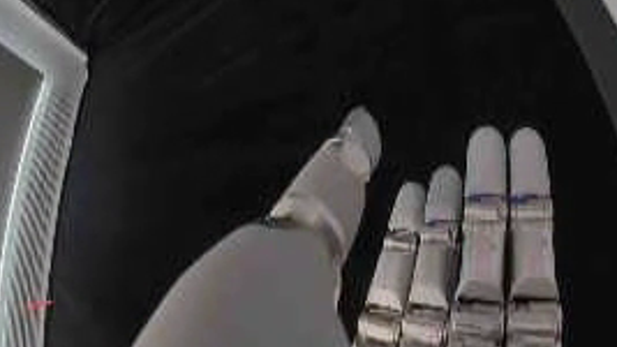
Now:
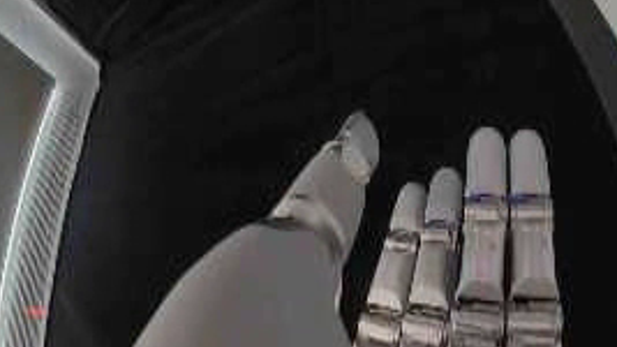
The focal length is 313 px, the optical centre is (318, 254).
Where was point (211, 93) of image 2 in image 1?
[200, 75]
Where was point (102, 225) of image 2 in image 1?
[96, 215]
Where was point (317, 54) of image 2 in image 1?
[304, 29]
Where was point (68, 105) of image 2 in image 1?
[57, 98]
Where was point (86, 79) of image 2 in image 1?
[74, 71]
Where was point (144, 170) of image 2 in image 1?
[136, 156]
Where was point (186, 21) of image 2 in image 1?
[171, 7]
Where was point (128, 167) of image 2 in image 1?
[119, 155]
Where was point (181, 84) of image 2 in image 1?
[169, 68]
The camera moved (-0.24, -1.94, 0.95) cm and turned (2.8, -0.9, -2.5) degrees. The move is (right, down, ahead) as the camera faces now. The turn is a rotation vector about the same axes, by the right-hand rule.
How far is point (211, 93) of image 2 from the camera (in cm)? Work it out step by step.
Match in image 1: (200, 75)
Lens distortion: too large to triangulate
Depth by eye: about 93.8 cm
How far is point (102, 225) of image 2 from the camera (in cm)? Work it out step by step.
Match in image 1: (96, 215)
Lens distortion: too large to triangulate
Depth by eye: about 102.1 cm
